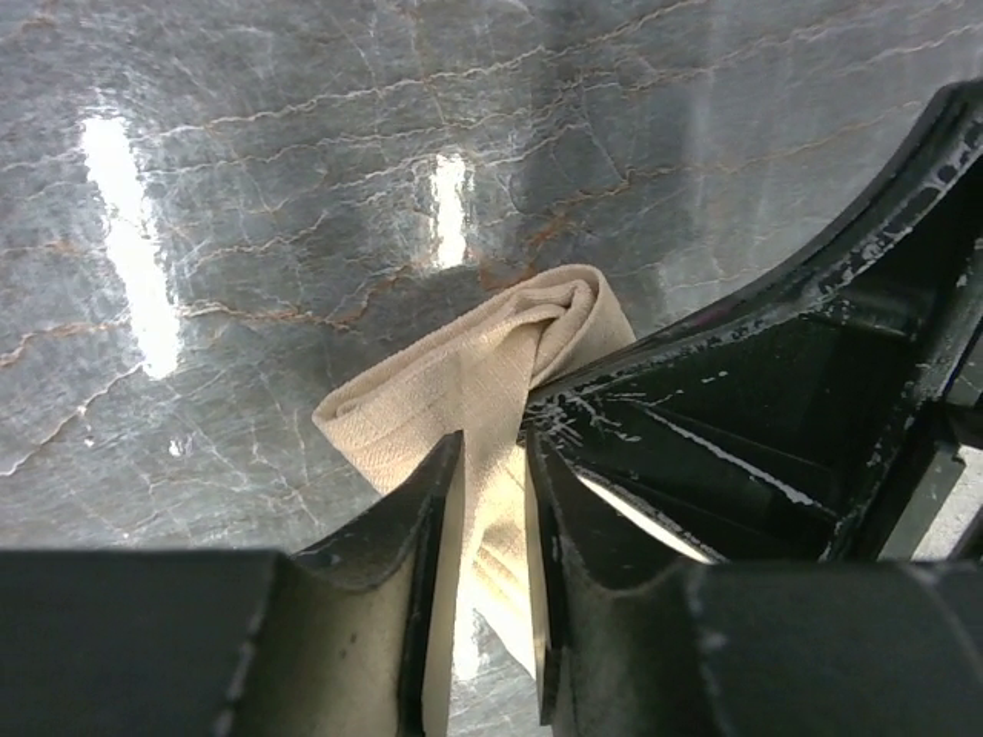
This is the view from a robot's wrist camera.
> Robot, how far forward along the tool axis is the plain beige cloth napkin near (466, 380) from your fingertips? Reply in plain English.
Measured along the approach axis, the fingertips are short of the plain beige cloth napkin near (466, 380) by 15 mm.
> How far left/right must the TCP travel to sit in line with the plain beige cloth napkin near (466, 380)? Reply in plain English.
Lining my fingers up with the plain beige cloth napkin near (466, 380) takes a sideways move of 7 mm left.
